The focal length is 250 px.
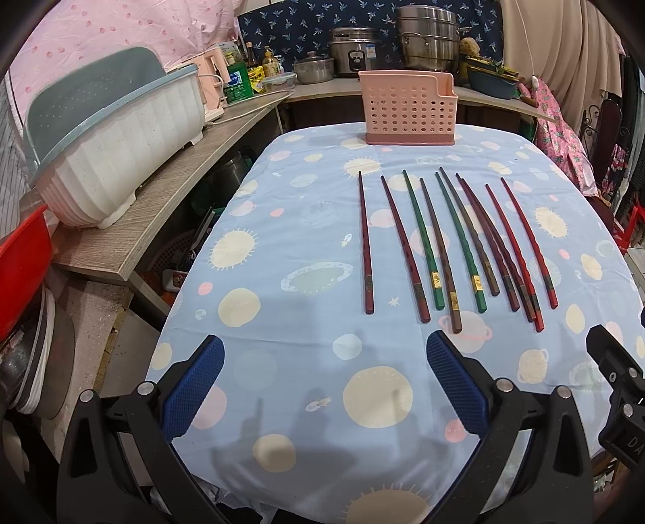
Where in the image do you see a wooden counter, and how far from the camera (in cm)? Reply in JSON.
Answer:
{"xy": [169, 176], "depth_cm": 37.1}

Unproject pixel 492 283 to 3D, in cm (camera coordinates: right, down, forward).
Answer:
(16.9, 2.3, 20.7)

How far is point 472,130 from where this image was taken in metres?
0.460

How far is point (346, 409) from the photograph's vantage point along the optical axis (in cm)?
16.8

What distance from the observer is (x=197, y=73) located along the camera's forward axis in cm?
37.6

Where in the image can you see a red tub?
(20,277)

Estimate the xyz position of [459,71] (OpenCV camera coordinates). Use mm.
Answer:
(600, -834, 724)

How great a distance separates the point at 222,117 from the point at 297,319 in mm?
679

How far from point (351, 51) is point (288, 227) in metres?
0.989

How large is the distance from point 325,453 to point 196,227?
0.677m

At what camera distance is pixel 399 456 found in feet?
0.442

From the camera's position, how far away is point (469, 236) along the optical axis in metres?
0.256

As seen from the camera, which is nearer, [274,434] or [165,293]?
[274,434]

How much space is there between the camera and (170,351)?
221 millimetres

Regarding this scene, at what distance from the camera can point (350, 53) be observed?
0.782 metres

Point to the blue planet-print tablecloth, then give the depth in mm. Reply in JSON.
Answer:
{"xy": [281, 330], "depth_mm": 223}

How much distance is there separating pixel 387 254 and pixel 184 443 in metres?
0.283

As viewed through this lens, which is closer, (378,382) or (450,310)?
(378,382)

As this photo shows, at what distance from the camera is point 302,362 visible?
0.200 meters

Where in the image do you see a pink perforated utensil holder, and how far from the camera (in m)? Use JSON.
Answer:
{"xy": [408, 109], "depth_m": 0.375}

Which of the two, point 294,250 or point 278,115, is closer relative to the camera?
point 294,250
